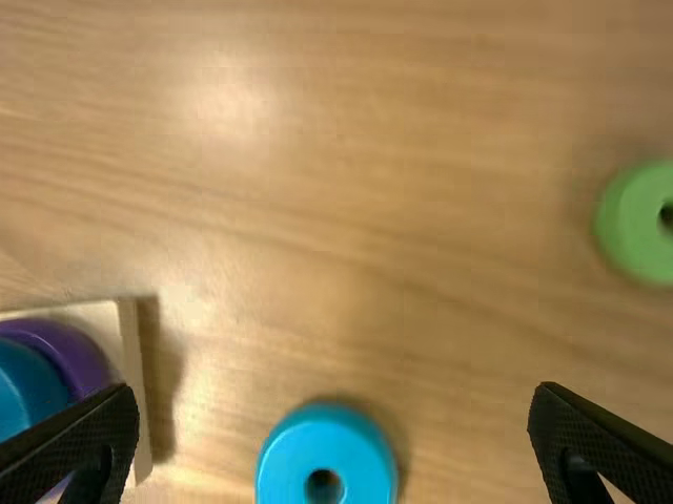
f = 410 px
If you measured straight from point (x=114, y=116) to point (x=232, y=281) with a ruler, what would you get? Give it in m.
The segment joining point (x=114, y=116) and point (x=232, y=281) has a length of 0.11 m.
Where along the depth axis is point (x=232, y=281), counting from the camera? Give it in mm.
The distance between the lens and point (x=232, y=281) is 198 mm.
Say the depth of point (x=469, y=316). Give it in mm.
The camera is separated from point (x=469, y=316) by 188 mm.
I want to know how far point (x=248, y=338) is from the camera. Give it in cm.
Point (x=248, y=338) lies at roughly 20 cm from the camera.
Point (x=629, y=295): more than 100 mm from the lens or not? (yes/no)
Yes.
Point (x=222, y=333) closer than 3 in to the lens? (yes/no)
No.
